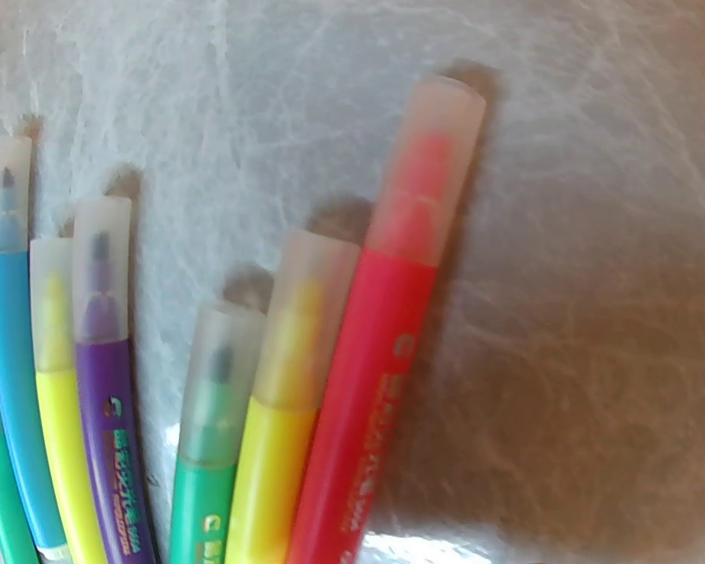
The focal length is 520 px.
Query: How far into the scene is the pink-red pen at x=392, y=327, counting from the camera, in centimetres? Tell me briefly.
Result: The depth is 10.1 centimetres.
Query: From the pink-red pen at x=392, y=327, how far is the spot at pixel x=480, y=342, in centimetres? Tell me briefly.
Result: About 1.9 centimetres.
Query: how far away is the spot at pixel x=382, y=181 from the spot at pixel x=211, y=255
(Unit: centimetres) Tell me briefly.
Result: Just about 4.3 centimetres.
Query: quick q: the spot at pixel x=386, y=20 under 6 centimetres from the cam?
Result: no
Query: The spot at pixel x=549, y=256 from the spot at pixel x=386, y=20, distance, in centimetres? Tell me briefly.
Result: That's roughly 6.5 centimetres.
